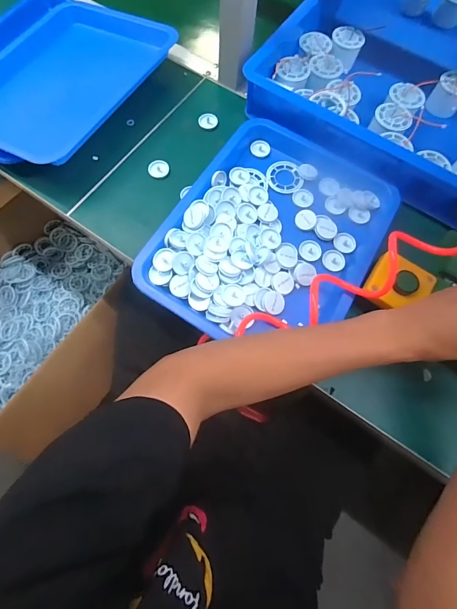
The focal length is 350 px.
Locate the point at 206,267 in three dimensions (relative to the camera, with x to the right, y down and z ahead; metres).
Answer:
(-0.029, -0.053, 0.447)

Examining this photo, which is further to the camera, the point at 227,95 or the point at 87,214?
the point at 227,95

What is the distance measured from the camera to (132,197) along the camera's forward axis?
50.0 cm

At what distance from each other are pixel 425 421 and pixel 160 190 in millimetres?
473

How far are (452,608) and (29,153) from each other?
27.38 inches

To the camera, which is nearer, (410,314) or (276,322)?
(410,314)

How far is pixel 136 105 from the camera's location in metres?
0.541

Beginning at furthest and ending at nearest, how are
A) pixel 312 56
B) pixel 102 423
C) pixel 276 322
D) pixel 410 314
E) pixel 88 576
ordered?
pixel 312 56 > pixel 276 322 > pixel 410 314 > pixel 102 423 > pixel 88 576

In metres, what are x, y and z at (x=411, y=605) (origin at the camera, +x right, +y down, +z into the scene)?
(0.183, 0.292, 0.404)

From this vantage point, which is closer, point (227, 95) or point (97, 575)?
point (97, 575)

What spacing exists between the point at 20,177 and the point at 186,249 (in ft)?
0.968

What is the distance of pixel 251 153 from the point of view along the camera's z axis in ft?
1.707

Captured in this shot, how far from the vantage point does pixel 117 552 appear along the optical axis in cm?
20.0

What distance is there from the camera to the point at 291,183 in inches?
20.17

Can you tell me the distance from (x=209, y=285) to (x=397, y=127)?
1.208 ft

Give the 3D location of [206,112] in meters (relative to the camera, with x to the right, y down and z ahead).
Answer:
(-0.038, -0.332, 0.545)

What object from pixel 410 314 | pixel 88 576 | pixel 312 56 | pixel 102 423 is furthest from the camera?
pixel 312 56

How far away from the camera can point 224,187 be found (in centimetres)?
47.8

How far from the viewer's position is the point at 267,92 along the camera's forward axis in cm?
48.2

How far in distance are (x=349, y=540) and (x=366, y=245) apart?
1.927 feet

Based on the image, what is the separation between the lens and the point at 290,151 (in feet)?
1.718

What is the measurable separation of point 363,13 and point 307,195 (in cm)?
61.3

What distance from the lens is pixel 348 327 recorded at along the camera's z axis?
379mm
